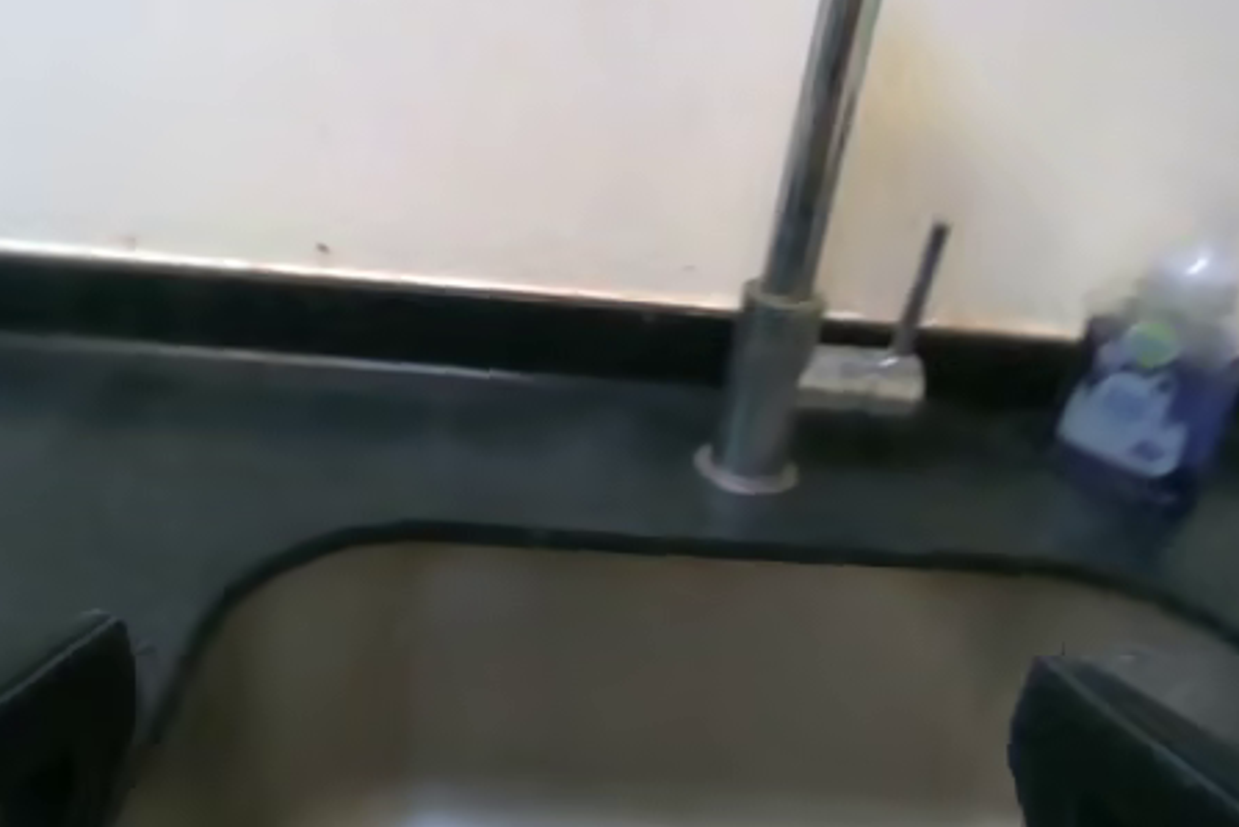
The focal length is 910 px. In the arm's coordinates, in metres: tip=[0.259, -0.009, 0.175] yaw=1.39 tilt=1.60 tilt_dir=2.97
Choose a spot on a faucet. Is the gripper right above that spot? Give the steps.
Faucet: at (748, 466)
Where the gripper would land: below the image
Error right in the image ≈ 0.087 m
Error up in the image ≈ 0.292 m
Image right, in the arm's axes = (cos(yaw), sin(yaw)) = (cos(1.39), sin(1.39)) = (0.180, 0.984)
Image up, in the arm's axes = (-sin(yaw), cos(yaw)) = (-0.984, 0.180)
Move = error right × image right + error up × image up = 0.087 × (0.180, 0.984) + 0.292 × (-0.984, 0.180) = (-0.272, 0.138) m
Target = tip + move = (0.259, -0.009) + (-0.272, 0.138) = (-0.013, 0.129) m
Distance to move = √((-0.272)² + 0.138²) = 0.305 m
Lined up (within 0.02 m)? 0.305 ≥ 0.02, so no
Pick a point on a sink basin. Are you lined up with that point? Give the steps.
Sink basin: at (477, 701)
Where the gripper would land: below the image
Error right in the image ≈ -0.031 m
Error up in the image ≈ 0.227 m
Image right, in the arm's axes = (cos(yaw), sin(yaw)) = (cos(1.39), sin(1.39)) = (0.180, 0.984)
Image up, in the arm's axes = (-sin(yaw), cos(yaw)) = (-0.984, 0.180)
Move = error right × image right + error up × image up = -0.031 × (0.180, 0.984) + 0.227 × (-0.984, 0.180) = (-0.229, 0.010) m
Target = tip + move = (0.259, -0.009) + (-0.229, 0.010) = (0.030, 0.001) m
Distance to move = √((-0.229)² + 0.010²) = 0.229 m
Lined up (within 0.02 m)? 0.229 ≥ 0.02, so no
